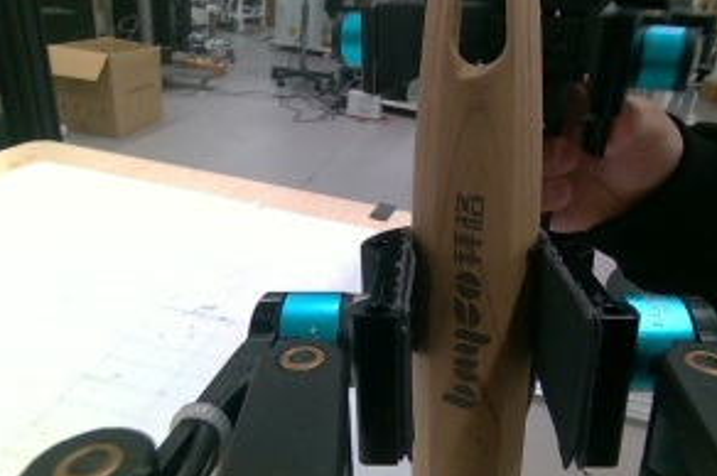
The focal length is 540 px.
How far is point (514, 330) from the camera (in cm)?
9.2
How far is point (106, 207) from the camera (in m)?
0.509
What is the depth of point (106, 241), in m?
0.453
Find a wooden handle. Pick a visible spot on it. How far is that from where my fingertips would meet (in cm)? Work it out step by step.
Where the fingertips would meet: at (465, 285), depth ≈ 11.4 cm
Wooden handle: at (480, 141), depth ≈ 8.1 cm
Forward = object depth - fingertip depth = 8.1 - 11.4 = -3.3 cm
Right of the fingertips ≈ 0.0 cm
Down from the fingertips ≈ -2.4 cm
Total distance = √(forward² + right² + down²) = √((-3.3)² + 0.0² + (-2.4)²) = 4.1 cm
